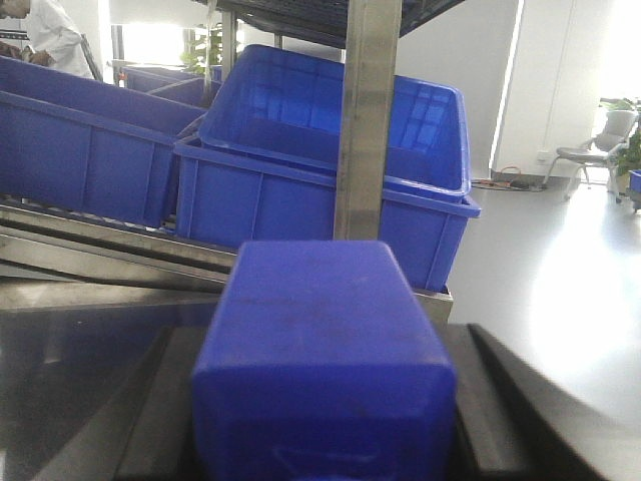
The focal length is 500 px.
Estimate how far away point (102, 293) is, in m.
0.71
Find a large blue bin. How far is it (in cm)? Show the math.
Position in the image: (324, 380)
Endpoints: (197, 361), (450, 361)
Span in the image = 450 − 197 = 253 px
Actual span ≈ 3.7 cm
Distance from the camera = focal length × actual span ÷ span in the image = 500 × 3.7 ÷ 253 = 7.3 cm
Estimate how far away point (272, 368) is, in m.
0.07
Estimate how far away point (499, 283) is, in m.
2.63
